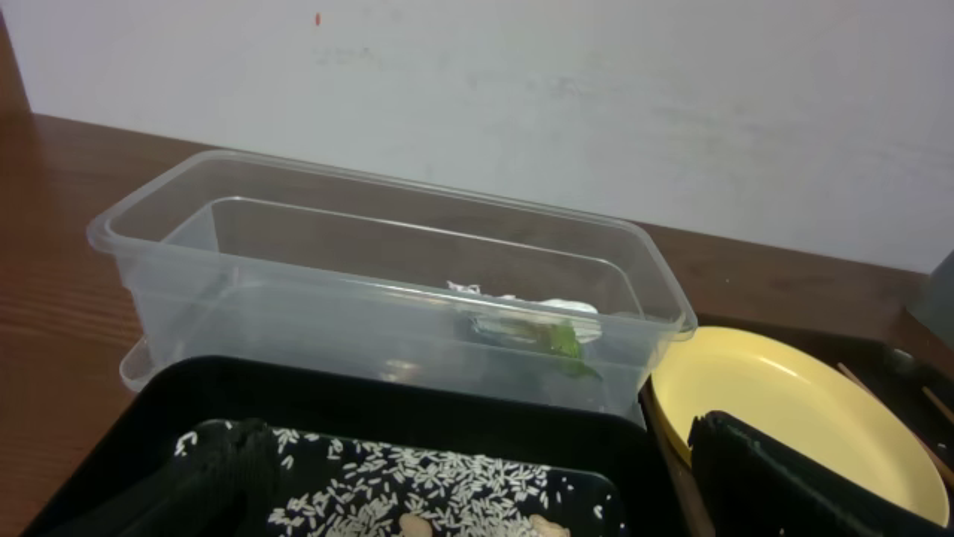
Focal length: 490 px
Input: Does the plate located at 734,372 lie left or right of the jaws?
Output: The answer is right.
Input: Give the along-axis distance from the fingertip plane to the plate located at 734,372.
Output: Estimated 23.9 cm.
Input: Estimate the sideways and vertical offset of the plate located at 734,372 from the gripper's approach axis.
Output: You'd move 20.3 cm to the right and 17.1 cm down.
